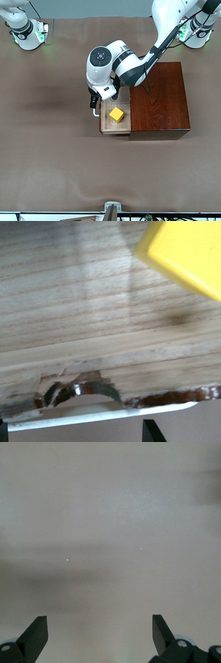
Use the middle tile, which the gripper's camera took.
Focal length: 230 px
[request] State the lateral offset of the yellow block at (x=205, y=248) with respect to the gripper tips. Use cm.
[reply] right 6.7 centimetres
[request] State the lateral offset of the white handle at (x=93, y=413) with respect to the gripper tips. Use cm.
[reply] right 1.3 centimetres
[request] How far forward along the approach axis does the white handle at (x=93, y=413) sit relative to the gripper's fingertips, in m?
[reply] 0.009 metres
